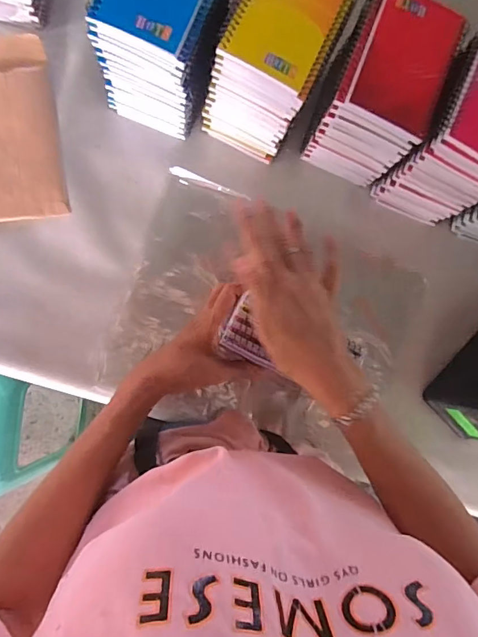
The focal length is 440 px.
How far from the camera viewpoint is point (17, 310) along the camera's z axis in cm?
46.3

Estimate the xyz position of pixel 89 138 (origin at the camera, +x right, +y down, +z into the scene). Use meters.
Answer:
(-0.166, -0.199, 0.486)

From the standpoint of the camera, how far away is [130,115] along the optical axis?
1.616 ft

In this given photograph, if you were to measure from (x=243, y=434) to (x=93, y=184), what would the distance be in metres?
0.315

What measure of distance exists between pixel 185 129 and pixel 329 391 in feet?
1.112

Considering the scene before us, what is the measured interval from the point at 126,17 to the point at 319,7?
0.171 meters

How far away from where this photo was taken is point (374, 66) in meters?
0.407

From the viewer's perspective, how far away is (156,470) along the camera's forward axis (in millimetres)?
367

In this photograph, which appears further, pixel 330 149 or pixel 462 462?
pixel 462 462

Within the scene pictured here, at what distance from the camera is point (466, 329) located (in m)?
0.552

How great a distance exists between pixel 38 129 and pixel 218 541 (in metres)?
0.448

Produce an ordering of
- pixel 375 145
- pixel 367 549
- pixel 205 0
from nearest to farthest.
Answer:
pixel 367 549
pixel 205 0
pixel 375 145

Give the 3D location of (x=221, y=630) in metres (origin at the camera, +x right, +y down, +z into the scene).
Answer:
(-0.008, 0.140, 0.194)

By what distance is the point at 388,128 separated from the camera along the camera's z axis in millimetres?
415

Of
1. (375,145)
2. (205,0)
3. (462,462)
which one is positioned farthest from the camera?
(462,462)

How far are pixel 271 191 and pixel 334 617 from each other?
444 mm

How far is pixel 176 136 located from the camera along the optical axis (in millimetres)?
503

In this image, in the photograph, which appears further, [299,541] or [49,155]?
[49,155]

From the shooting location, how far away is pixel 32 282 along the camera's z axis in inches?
18.44

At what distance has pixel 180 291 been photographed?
50.0 centimetres

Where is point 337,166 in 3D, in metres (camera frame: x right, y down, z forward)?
(0.115, -0.178, 0.518)

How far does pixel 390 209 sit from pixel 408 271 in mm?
81
